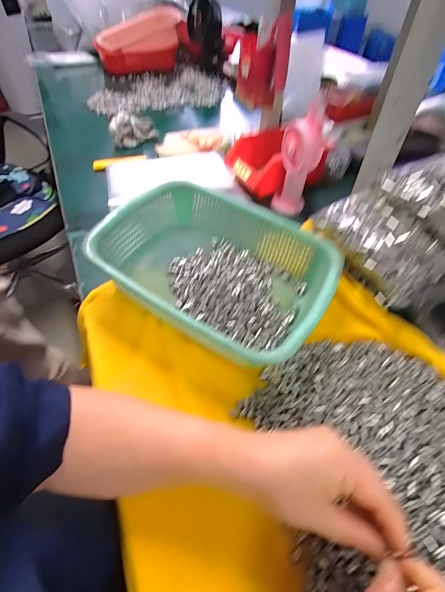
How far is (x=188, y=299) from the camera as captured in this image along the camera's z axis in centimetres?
41.9

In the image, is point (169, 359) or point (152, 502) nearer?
point (152, 502)

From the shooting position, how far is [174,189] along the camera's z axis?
477mm

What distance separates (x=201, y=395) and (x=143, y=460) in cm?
12.1

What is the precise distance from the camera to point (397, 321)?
1.361 feet

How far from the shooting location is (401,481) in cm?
28.6

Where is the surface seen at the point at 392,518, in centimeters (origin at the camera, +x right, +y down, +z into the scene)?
(11.1, 14.6, 20.6)

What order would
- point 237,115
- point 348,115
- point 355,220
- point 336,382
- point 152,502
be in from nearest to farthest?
point 152,502 → point 336,382 → point 355,220 → point 348,115 → point 237,115

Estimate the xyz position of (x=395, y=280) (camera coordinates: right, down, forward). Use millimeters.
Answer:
(203, -19, 370)

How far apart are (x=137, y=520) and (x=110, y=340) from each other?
194 mm

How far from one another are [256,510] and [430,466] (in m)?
0.167

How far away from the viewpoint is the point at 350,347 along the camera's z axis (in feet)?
1.295

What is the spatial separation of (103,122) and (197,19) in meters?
0.537

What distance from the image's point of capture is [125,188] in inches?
28.00

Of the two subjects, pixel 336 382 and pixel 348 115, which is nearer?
pixel 336 382

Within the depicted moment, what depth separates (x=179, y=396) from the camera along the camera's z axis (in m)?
0.362

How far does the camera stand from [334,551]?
262 mm

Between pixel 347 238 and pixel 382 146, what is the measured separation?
0.445 feet

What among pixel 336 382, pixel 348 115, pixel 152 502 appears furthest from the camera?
pixel 348 115

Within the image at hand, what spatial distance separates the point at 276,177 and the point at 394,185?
0.729 feet

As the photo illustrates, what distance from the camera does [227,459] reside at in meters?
0.244

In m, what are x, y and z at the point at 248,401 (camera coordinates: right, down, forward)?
(0.029, 0.116, 0.346)

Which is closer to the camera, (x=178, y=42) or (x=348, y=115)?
(x=348, y=115)
